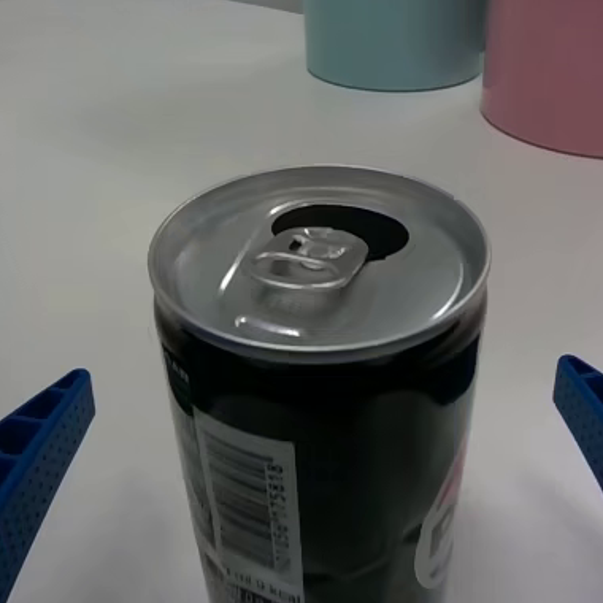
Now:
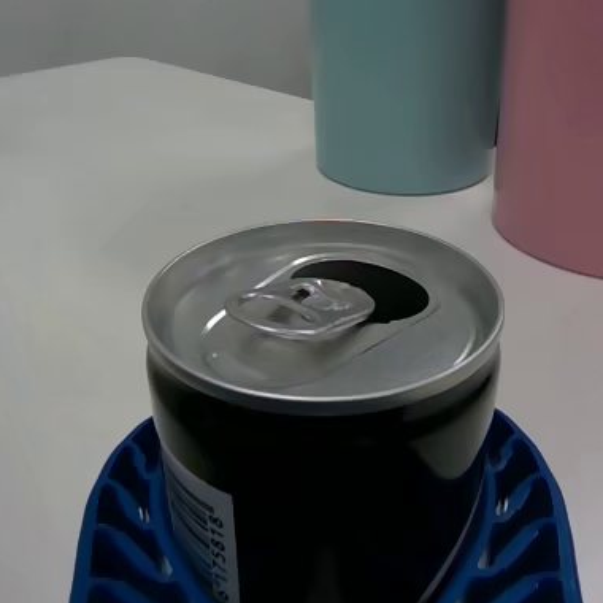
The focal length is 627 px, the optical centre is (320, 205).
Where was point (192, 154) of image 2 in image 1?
[182, 61]
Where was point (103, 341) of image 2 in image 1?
[95, 215]
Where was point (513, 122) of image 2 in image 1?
[504, 5]
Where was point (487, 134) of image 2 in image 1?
[479, 30]
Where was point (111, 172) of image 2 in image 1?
[100, 77]
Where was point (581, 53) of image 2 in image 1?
out of view
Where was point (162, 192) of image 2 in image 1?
[152, 93]
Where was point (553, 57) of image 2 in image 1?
out of view
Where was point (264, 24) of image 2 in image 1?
out of view
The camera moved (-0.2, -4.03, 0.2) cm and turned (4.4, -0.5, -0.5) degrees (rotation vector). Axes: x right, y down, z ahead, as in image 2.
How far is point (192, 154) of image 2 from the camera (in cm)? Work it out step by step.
Match in image 1: (182, 61)
Lens distortion: small
With the camera's turn undone = (182, 61) rotated by (-4.4, 0.5, 0.5) degrees = (191, 110)
Parallax in y = 110 - 154 = -44 px
Pixels from centre = 110 - 205 = -95 px
Depth = (focal length * move down - pixels from centre * move ahead) / parallax = (627 * (-4.03) - (-95) * 0.2) / (-44) = (-2526.81 - (-19)) / (-44) = -2507.81 / (-44) = 57.0 cm
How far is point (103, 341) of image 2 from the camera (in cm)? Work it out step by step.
Match in image 1: (95, 215)
Lens distortion: small
With the camera's turn undone = (95, 215) rotated by (-4.4, 0.5, 0.5) degrees = (100, 261)
Parallax in y = 261 - 341 = -80 px
Pixels from centre = 261 - 205 = 56 px
Depth = (focal length * move down - pixels from centre * move ahead) / parallax = (627 * (-4.03) - 56 * 0.2) / (-80) = (-2526.81 - 11.2) / (-80) = -2538.01 / (-80) = 31.7 cm
